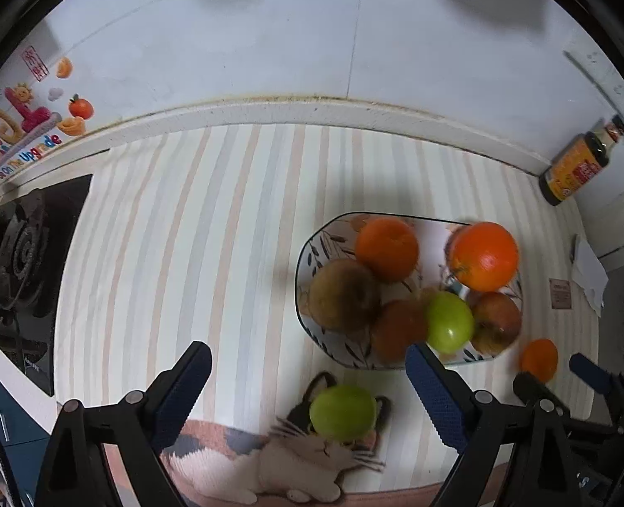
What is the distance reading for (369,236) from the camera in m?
0.23

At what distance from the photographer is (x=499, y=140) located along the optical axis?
0.992 feet

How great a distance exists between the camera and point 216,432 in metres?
0.21

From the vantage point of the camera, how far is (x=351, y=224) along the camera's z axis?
0.874 feet

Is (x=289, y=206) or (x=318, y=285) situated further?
(x=289, y=206)

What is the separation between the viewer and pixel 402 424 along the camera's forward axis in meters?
0.22

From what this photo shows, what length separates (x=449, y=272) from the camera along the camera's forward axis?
265mm

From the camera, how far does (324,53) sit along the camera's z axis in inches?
9.30

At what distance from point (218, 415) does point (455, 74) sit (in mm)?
493

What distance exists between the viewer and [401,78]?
258mm

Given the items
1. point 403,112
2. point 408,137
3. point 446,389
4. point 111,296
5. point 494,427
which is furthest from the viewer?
point 408,137

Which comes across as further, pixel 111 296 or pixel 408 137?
pixel 408 137

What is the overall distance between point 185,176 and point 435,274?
0.34 metres

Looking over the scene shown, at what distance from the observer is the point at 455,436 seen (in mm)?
57

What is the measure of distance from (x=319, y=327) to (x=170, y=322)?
0.17 meters

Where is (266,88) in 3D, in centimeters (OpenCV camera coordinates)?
(-6.0, -22.6, 29.3)

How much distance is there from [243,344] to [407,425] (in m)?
0.20

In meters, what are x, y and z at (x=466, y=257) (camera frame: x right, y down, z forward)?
(0.152, 0.002, 0.219)

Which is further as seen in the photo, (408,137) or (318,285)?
(408,137)

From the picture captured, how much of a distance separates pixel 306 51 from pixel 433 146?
228 millimetres

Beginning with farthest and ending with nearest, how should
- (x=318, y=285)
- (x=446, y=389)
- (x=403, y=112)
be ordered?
(x=403, y=112) → (x=318, y=285) → (x=446, y=389)

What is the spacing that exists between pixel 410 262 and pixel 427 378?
0.15 meters

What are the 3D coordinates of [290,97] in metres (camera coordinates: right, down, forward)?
(-0.028, -0.216, 0.306)
